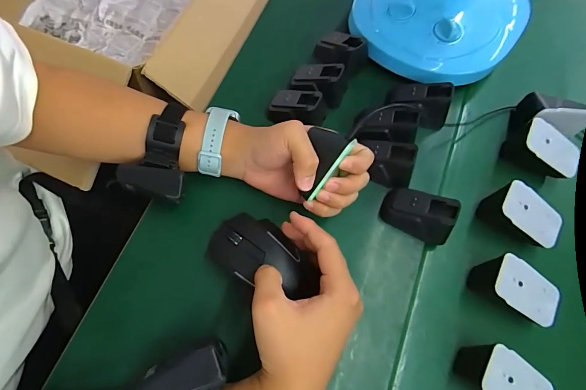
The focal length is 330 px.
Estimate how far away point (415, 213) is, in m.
0.319
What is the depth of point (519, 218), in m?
0.320
